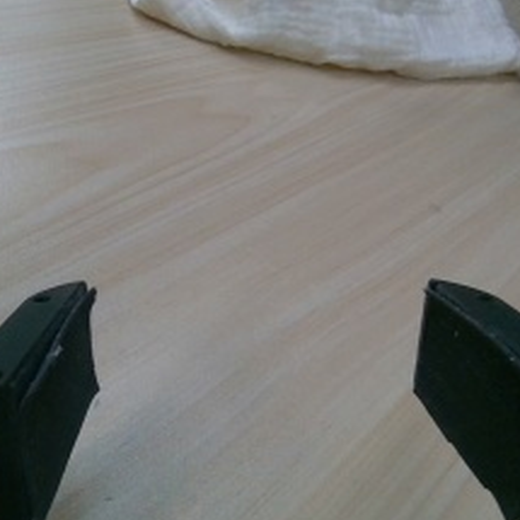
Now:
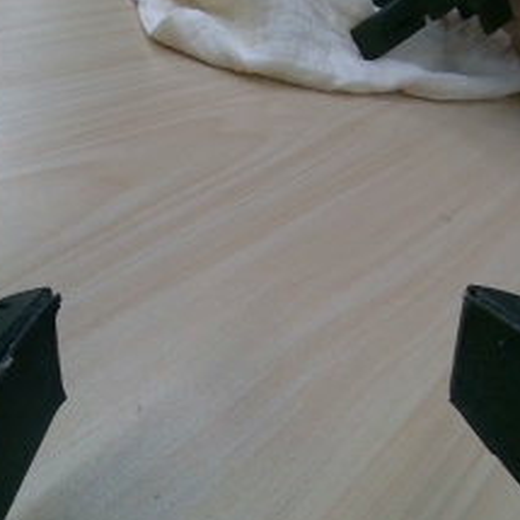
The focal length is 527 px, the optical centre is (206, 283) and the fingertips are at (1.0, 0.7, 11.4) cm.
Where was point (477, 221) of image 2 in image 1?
[468, 211]
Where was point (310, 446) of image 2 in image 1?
[280, 445]
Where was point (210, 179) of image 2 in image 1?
[189, 161]
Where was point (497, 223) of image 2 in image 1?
[488, 214]
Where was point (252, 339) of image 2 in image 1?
[224, 332]
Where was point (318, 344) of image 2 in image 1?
[292, 338]
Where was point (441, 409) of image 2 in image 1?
[418, 410]
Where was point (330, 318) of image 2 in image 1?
[307, 310]
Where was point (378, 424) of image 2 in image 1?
[351, 424]
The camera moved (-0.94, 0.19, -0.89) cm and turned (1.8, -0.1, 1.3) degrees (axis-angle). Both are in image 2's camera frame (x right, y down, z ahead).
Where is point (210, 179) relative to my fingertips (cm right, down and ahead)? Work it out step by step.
Match in image 1: (189, 161)
Lens distortion: small
Corrected for the turn = (189, 161) rotated by (-1.8, 0.1, -1.3) degrees = (187, 179)
Disparity in x = 187 - 210 = -23 px
Pixels from centre = 187 - 206 = -19 px
Depth = (focal length × move right - pixels from centre × move ahead) / disparity = (527 × (-0.94) - (-19) × (-0.89)) / (-23) = (-495.38 - 16.91) / (-23) = -512.29 / (-23) = 22.3 cm
Right of the camera = (x - centre x) × depth / focal length = (210 - 206) × 22.3 / 527 = 0.2 cm
Down from the camera = (y - centre y) × depth / focal length = (179 - 283) × 22.3 / 527 = -4.4 cm
From the fingertips = (right, down, depth) - fingertips = (0.2, -4.4, 22.3) - (1.0, 0.7, 11.4) = (-0.8, -5.1, 10.9) cm
Between the fingers? no
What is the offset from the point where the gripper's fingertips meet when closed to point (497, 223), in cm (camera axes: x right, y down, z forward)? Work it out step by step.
Match in image 1: (488, 214)
Lens distortion: small
Corrected for the turn = (488, 214) rotated by (-1.8, 0.1, -1.3) degrees = (487, 224)
Disparity in x = 487 - 497 = -10 px
Pixels from centre = 487 - 206 = 281 px
Depth = (focal length × move right - pixels from centre × move ahead) / disparity = (527 × (-0.94) - 281 × (-0.89)) / (-10) = (-495.38 - (-250.09)) / (-10) = -245.29 / (-10) = 24.5 cm
Right of the camera = (x - centre x) × depth / focal length = (497 - 206) × 24.5 / 527 = 13.5 cm
Down from the camera = (y - centre y) × depth / focal length = (223 - 283) × 24.5 / 527 = -2.8 cm
From the fingertips = (right, down, depth) - fingertips = (13.5, -2.8, 24.5) - (1.0, 0.7, 11.4) = (12.5, -3.5, 13.1) cm
Between the fingers? no
